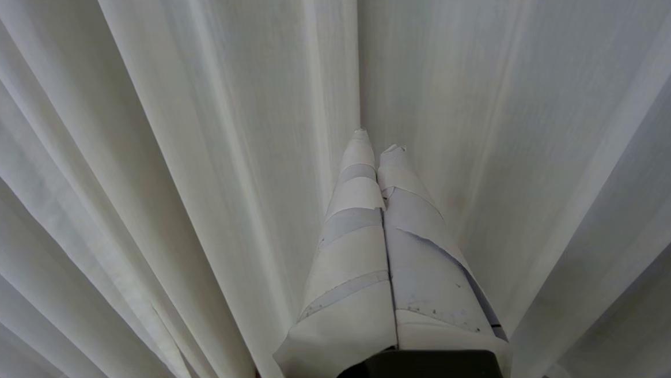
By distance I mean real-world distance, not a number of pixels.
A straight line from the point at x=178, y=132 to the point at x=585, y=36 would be 40.6 cm long.
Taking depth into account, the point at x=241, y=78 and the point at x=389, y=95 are 15.5 cm apart.
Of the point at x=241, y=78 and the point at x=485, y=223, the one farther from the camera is the point at x=485, y=223.
